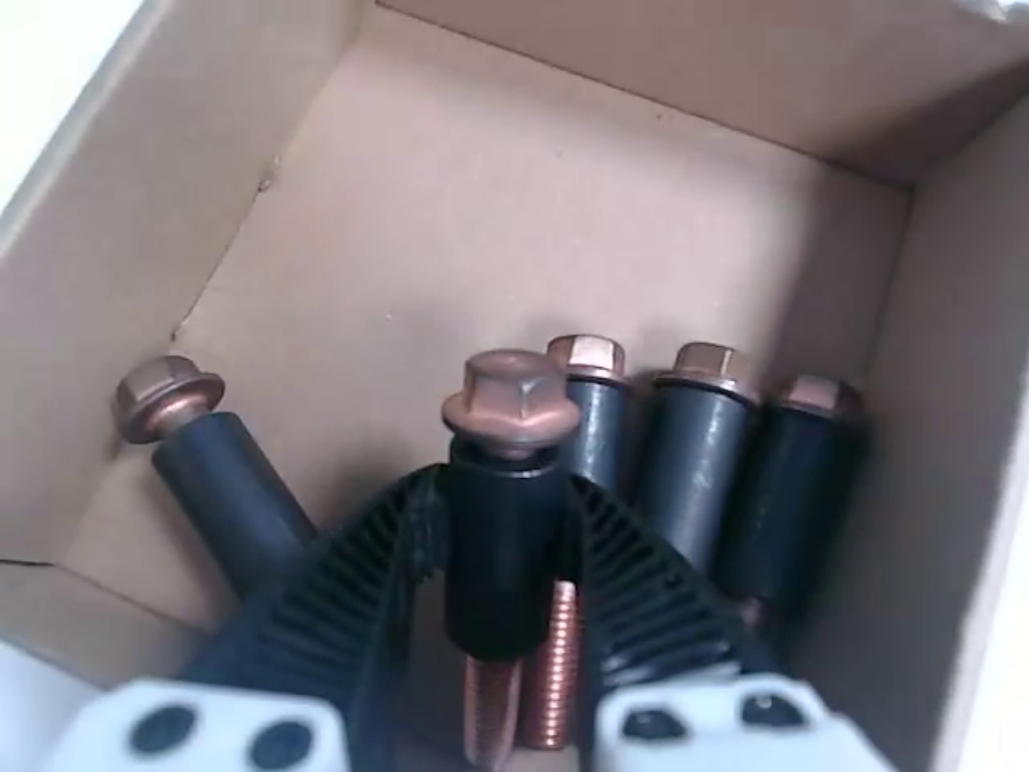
- Let me know the depth of the black sleeve at (502, 563). Answer in centimeters.
- 12.1 centimetres
- What does the copper bolt at (510, 398) measure across in centimeters?
- 2.0 centimetres
- Camera distance of the copper bolt at (510, 398) in centimeters?
- 11.4 centimetres
